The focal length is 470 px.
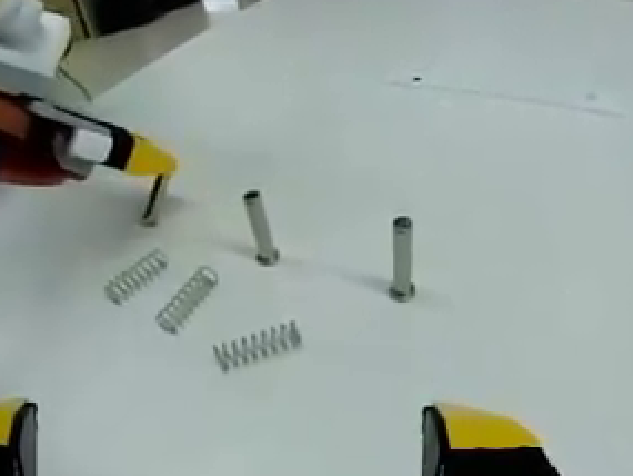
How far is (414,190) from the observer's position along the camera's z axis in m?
0.384

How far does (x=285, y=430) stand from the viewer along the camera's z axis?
239mm

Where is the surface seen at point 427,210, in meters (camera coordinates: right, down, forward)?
(0.088, -0.021, 0.362)

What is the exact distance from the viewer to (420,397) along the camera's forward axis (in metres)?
0.245

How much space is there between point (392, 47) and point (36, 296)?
22.38 inches

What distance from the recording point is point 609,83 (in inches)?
19.43

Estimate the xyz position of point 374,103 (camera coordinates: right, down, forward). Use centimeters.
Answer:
(6.8, -14.8, 51.2)

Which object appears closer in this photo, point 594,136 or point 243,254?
point 243,254

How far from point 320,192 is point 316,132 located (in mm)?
108

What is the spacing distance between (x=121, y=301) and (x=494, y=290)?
263 mm

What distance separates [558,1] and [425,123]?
2.036 ft

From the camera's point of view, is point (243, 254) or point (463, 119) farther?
point (463, 119)

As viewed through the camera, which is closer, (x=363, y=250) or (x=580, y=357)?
(x=580, y=357)

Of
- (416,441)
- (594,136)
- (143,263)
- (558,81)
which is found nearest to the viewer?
(416,441)

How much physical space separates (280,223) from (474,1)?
71.7cm

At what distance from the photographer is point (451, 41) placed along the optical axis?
643mm

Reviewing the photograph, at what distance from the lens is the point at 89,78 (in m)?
3.166

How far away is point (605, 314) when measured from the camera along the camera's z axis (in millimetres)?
262

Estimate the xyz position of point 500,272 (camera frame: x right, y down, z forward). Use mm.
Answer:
(126, 24, 304)

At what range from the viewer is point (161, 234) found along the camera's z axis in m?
0.382

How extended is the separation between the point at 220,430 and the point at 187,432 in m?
0.019

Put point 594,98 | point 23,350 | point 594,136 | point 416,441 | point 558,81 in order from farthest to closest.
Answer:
point 558,81, point 594,98, point 594,136, point 23,350, point 416,441

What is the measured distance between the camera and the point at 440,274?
311mm
